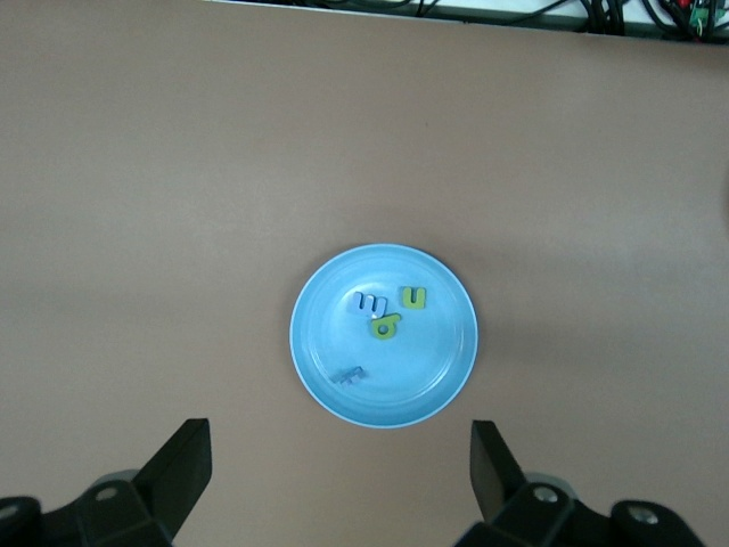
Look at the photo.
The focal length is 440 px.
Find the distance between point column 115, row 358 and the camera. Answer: It's roughly 50.4cm from the lens.
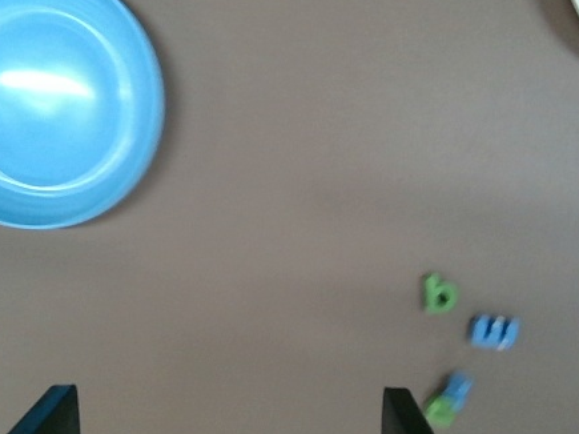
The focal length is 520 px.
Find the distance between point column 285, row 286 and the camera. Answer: It's roughly 43.7cm from the lens.
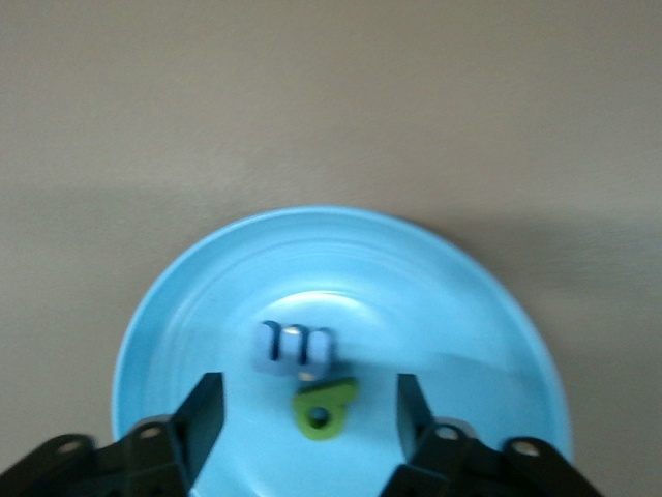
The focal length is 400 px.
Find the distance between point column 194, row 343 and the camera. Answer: It's roughly 19.4cm from the lens.
